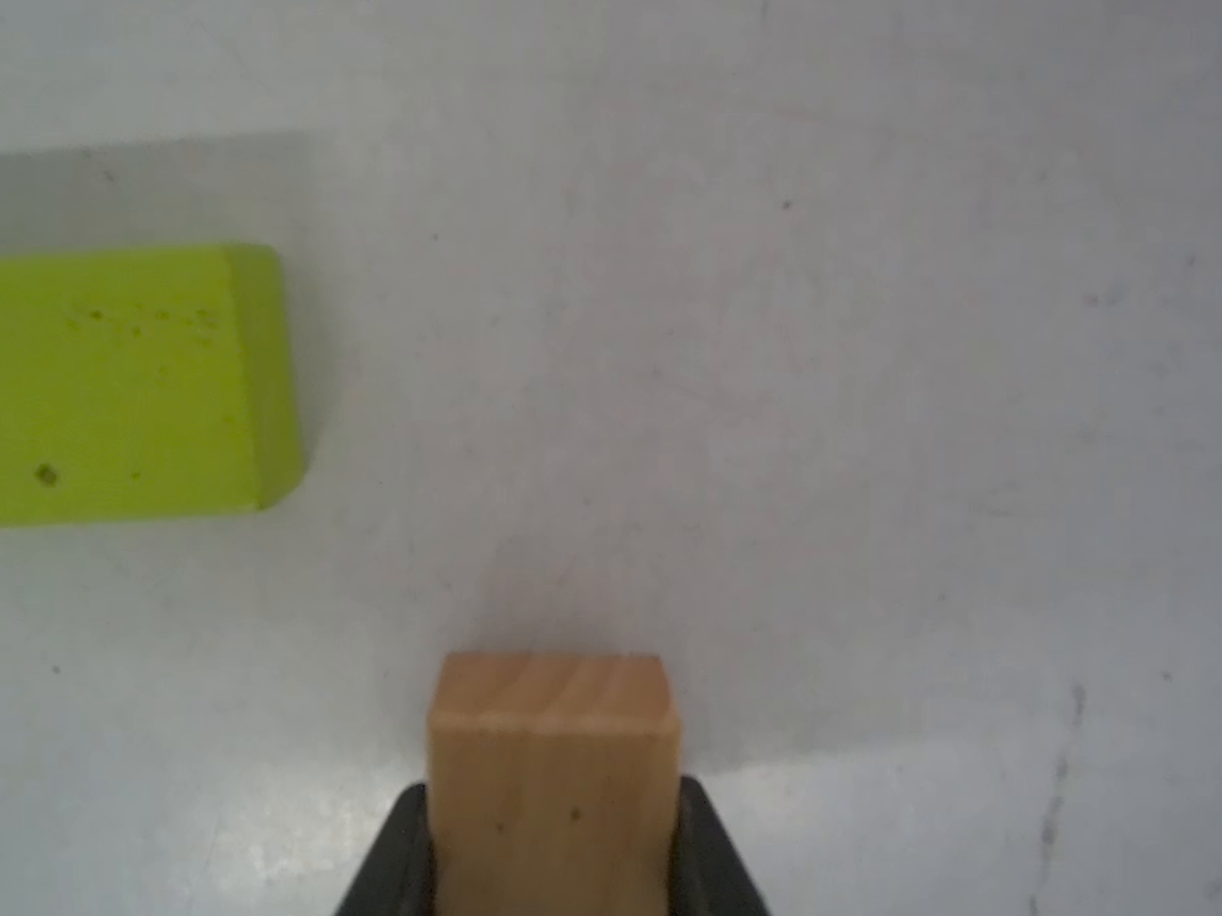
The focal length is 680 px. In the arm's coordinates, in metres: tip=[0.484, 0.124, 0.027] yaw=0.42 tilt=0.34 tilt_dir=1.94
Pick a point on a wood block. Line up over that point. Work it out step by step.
Wood block: at (553, 834)
Spot straight below the gripper: (555, 819)
Offset right in the picture ≈ -0.001 m
Offset up in the picture ≈ 0.008 m (measured parallel to the ground, though from here the point appears below the landing spot)
Picture right, in the arm's axes = (cos(yaw), sin(yaw)) = (cos(0.42), sin(0.42)) = (0.913, 0.408)
Picture up, in the arm's axes = (-sin(yaw), cos(yaw)) = (-0.408, 0.913)
Move = offset right × picture right + offset up × picture up = -0.001 × (0.913, 0.408) + 0.008 × (-0.408, 0.913) = (-0.004, 0.007) m
Goal = tip + move = (0.484, 0.124) + (-0.004, 0.007) = (0.480, 0.131) m
Length of the move = √((-0.004)² + 0.007²) = 0.008 m
Lined up already (within 0.02 m)? 0.008 < 0.02, so yes
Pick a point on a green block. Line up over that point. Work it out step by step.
Green block: at (1, 388)
Spot straight below the gripper: (555, 819)
Offset right in the picture ≈ -0.064 m
Offset up in the picture ≈ 0.056 m
Picture right, in the arm's axes = (cos(yaw), sin(yaw)) = (cos(0.42), sin(0.42)) = (0.913, 0.408)
Picture up, in the arm's axes = (-sin(yaw), cos(yaw)) = (-0.408, 0.913)
Move = offset right × picture right + offset up × picture up = -0.064 × (0.913, 0.408) + 0.056 × (-0.408, 0.913) = (-0.081, 0.025) m
Goal = tip + move = (0.484, 0.124) + (-0.081, 0.025) = (0.403, 0.149) m
Length of the move = √((-0.081)² + 0.025²) = 0.085 m
Lined up already (within 0.02 m)? 0.085 ≥ 0.02, so no
